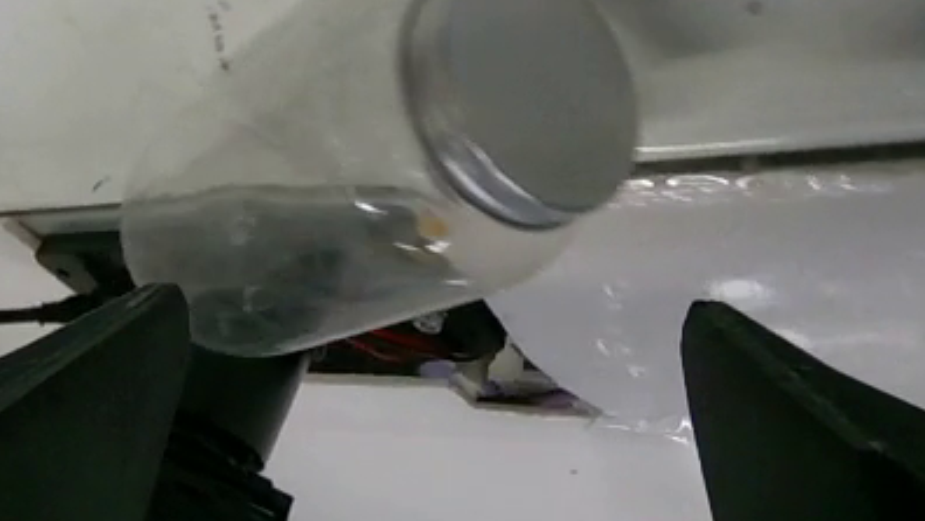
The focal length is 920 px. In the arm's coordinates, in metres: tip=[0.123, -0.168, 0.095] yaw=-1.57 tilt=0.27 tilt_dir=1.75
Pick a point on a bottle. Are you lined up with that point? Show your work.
Bottle: pixel (398, 153)
Going straight down, the gripper lands at: (474, 182)
Error right in the image ≈ -0.015 m
Error up in the image ≈ 0.001 m
Image right, in the arm's axes = (cos(yaw), sin(yaw)) = (cos(-1.57), sin(-1.57)) = (0.001, -1.000)
Image up, in the arm's axes = (-sin(yaw), cos(yaw)) = (1.000, 0.001)
Move = error right × image right + error up × image up = -0.015 × (0.001, -1.000) + 0.001 × (1.000, 0.001) = (0.001, 0.015) m
Goal = tip + move = (0.123, -0.168) + (0.001, 0.015) = (0.124, -0.153) m
Distance to move = √(0.001² + 0.015²) = 0.015 m
Lined up (within 0.02 m)? 0.015 < 0.02, so yes
